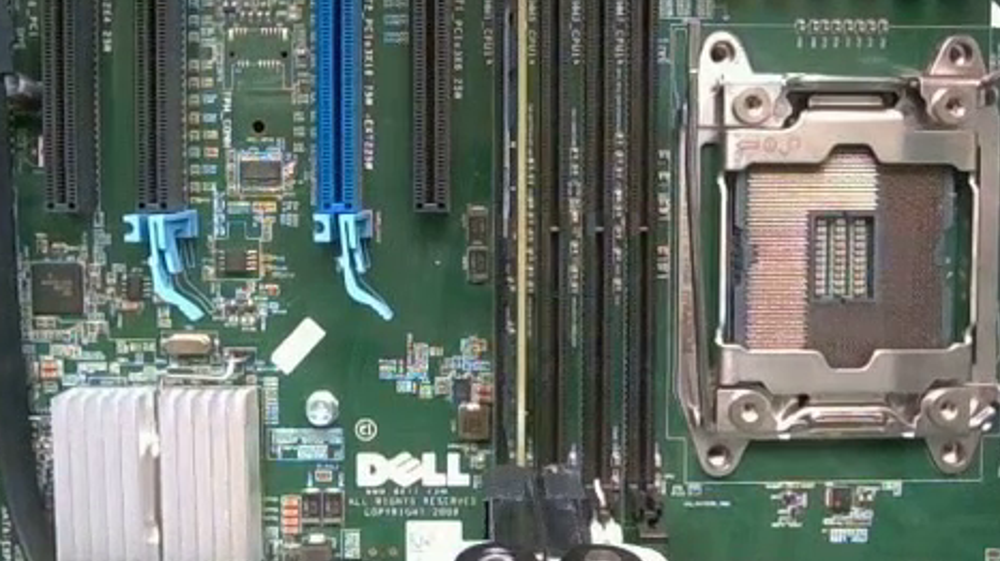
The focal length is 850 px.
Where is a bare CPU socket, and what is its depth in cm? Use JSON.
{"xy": [846, 253], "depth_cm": 19.7}
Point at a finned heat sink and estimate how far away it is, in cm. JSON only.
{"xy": [161, 482], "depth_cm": 19.0}
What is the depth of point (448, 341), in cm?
19.7
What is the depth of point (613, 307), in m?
0.195
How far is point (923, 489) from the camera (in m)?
0.200
